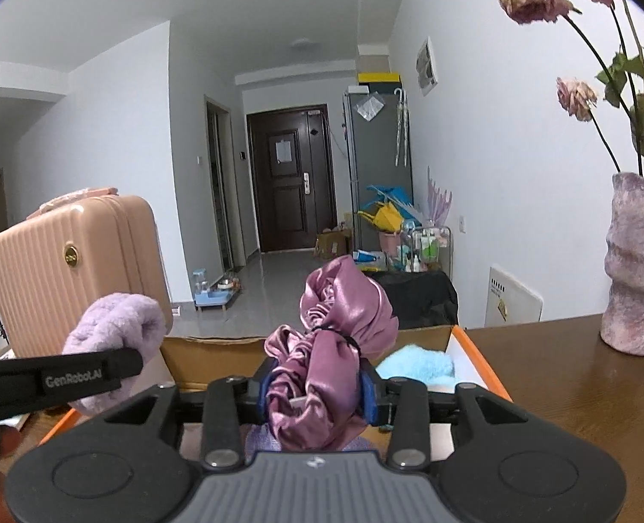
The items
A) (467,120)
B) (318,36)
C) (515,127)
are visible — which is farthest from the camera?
(318,36)

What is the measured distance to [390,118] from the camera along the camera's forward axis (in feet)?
8.553

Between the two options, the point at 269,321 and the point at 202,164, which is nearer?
the point at 269,321

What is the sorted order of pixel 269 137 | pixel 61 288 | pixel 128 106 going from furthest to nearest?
pixel 269 137 > pixel 128 106 > pixel 61 288

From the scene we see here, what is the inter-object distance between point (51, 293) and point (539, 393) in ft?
1.925

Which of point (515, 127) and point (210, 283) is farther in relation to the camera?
point (210, 283)

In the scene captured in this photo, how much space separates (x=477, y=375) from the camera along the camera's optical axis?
0.721ft

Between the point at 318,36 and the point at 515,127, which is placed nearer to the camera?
the point at 515,127

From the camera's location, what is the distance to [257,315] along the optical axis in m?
2.543

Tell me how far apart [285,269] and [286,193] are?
1.358 meters

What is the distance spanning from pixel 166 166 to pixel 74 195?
2324 millimetres

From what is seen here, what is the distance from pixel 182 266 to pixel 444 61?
250.3cm

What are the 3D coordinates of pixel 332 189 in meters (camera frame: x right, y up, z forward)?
(0.155, 1.053, 4.551)

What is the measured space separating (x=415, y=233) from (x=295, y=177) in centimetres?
309.2

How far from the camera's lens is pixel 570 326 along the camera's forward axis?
1.239ft

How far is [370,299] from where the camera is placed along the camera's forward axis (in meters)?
0.144

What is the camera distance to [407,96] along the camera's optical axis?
246.5 cm

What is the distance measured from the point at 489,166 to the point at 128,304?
1.396 metres

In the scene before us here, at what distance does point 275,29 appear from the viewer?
2.691m

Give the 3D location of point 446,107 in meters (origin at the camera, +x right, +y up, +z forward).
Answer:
(0.718, 0.907, 1.601)

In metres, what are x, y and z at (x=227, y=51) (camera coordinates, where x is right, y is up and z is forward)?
(-1.089, 2.511, 3.034)

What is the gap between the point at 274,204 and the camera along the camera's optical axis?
4.632 metres

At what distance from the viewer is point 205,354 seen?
12.45 inches
